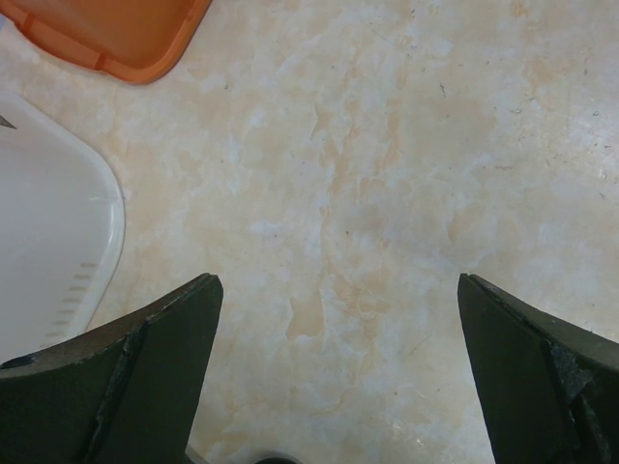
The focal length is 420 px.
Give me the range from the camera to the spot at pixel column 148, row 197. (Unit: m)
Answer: 0.375 m
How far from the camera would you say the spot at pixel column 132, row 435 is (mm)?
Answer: 89 mm
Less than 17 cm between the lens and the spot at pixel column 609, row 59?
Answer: no
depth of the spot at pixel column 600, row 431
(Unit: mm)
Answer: 66 mm
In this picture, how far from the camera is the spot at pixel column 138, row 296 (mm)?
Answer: 368 mm
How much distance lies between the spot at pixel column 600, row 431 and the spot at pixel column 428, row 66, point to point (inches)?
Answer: 10.9 in
